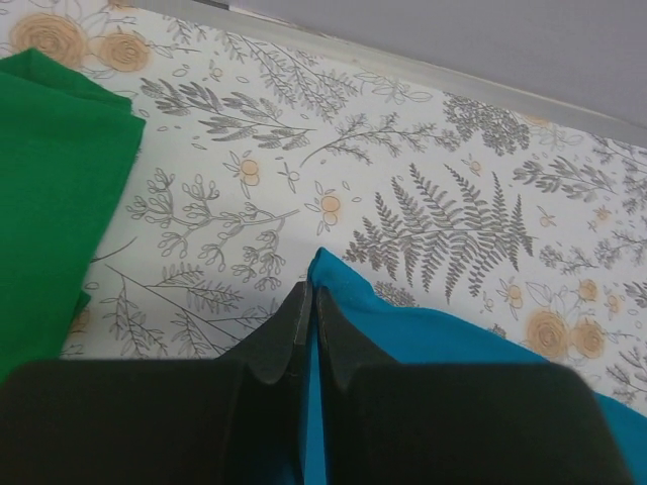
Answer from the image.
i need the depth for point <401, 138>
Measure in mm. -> 290 mm.
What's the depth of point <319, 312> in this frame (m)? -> 0.112 m.
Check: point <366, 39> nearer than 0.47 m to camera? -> Yes.
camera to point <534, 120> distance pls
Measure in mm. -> 329 mm.
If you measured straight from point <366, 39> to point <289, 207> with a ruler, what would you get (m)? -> 0.157 m.
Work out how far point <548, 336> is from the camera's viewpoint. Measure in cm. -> 29.6 cm.
